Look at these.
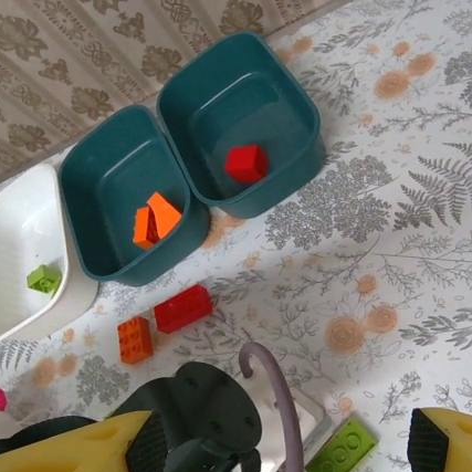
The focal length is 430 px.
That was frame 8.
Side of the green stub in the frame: right.
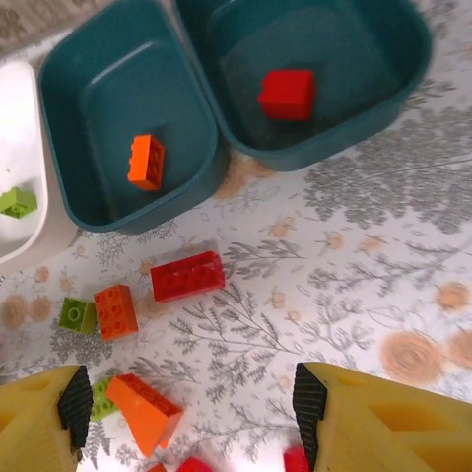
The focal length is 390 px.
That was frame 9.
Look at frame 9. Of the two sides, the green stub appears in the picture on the left.
